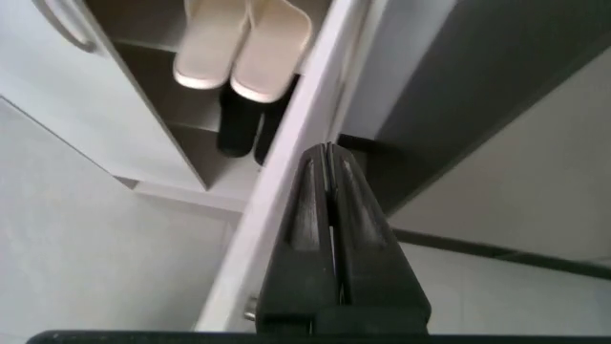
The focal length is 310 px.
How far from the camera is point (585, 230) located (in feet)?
2.136

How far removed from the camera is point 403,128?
71.6 centimetres

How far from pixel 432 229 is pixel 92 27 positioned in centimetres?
79.2

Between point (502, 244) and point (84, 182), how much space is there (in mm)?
1265

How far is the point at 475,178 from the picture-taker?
0.508 meters

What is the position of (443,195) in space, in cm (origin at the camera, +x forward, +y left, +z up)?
(59.2, -26.7, -4.7)

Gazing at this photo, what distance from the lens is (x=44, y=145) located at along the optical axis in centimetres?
103.7

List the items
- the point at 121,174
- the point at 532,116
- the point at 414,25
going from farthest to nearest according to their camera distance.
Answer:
the point at 121,174 > the point at 414,25 > the point at 532,116

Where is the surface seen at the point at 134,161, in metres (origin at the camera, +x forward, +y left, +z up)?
(0.714, 0.385, 0.022)

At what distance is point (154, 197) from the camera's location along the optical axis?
3.302ft

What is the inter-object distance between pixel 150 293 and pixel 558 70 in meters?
1.030

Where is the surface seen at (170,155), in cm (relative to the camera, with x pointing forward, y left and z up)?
(64.7, 27.3, 3.2)

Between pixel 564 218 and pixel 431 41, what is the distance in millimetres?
438

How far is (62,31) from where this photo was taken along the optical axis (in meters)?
0.326

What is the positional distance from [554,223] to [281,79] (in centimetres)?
63.2

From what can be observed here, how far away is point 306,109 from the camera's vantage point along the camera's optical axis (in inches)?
6.98

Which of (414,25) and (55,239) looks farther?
(55,239)

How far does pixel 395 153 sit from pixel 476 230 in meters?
0.282

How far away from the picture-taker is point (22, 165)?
1.011 m

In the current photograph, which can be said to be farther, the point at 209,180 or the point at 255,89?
the point at 209,180

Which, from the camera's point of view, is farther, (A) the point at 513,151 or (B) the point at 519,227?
(B) the point at 519,227

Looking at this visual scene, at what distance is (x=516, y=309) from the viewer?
963 millimetres

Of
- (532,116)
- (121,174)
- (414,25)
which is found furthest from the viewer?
(121,174)
